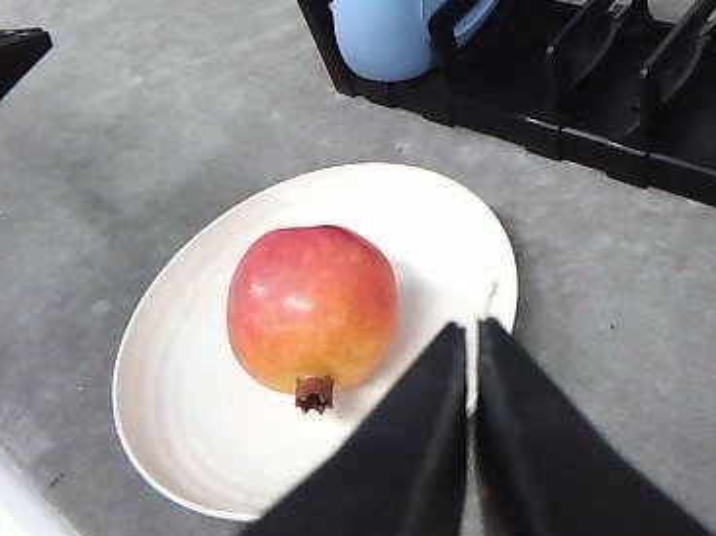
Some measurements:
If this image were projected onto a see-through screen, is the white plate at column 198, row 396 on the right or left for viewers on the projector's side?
left
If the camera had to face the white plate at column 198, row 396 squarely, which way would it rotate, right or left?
left
